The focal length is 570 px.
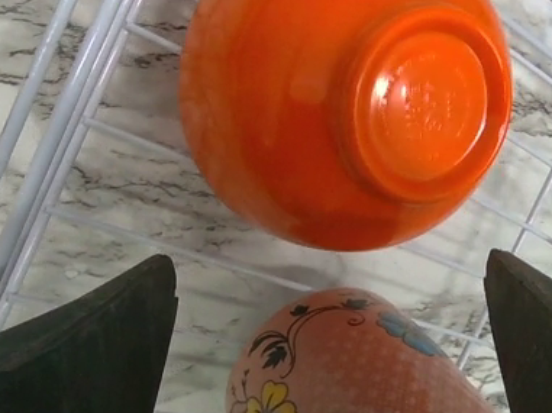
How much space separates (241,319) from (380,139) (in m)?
0.140

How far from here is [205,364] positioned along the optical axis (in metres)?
0.243

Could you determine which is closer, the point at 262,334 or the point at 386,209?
the point at 386,209

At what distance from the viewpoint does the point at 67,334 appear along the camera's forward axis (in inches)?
3.88

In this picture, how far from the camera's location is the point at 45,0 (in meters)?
0.186

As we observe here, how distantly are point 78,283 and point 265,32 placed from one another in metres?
0.128

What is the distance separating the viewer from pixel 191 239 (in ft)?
0.741

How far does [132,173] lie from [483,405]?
14.1cm

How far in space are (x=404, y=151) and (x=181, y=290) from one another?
13.1cm

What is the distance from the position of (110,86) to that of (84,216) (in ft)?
0.153

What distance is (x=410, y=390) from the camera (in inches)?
6.40

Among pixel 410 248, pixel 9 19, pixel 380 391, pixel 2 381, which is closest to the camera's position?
pixel 2 381

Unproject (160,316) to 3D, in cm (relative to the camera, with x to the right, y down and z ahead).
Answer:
(-2.7, 2.6, 14.2)

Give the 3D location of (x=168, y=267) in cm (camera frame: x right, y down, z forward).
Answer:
(-2.6, 1.5, 14.8)

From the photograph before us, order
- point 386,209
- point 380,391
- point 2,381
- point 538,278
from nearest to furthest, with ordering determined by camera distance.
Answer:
point 2,381, point 538,278, point 386,209, point 380,391

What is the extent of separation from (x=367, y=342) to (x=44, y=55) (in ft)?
0.451

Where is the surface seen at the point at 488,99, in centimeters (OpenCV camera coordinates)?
(5.2, -2.6, 13.2)

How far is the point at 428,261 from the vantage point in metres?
0.271

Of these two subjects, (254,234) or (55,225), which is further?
(254,234)

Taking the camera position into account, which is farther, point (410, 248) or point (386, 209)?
point (410, 248)

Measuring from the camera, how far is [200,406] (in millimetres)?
248

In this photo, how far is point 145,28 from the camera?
0.198 metres

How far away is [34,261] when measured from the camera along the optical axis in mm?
208
